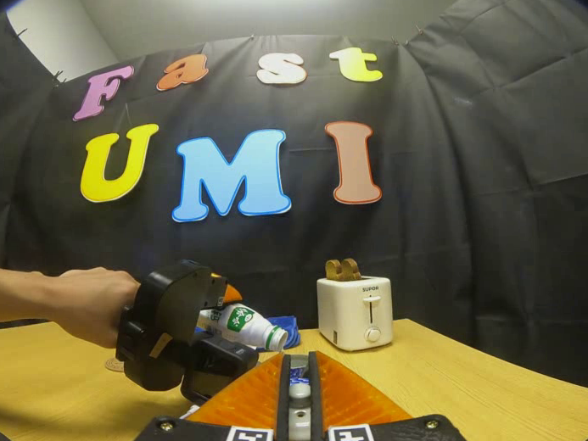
[request] What's the range from the camera to the table at (x=467, y=401)? Use centimeters. Reply in plain English.
[reply] The depth is 19.8 cm.
[request] If I'm looking through this camera, how far away is the surface at (x=204, y=224)? Use centimeters. Reply in plain English.
[reply] 75.1 cm from the camera.
[request] Quick one: depth of the toaster at (x=354, y=312)? Use centimeters. Reply in plain English.
[reply] 48.7 cm, roughly.
[request] For my depth test, please say which of the surface at (x=212, y=175) and the surface at (x=342, y=273) is the farther object. Reply in plain English.
[reply] The surface at (x=212, y=175) is further.
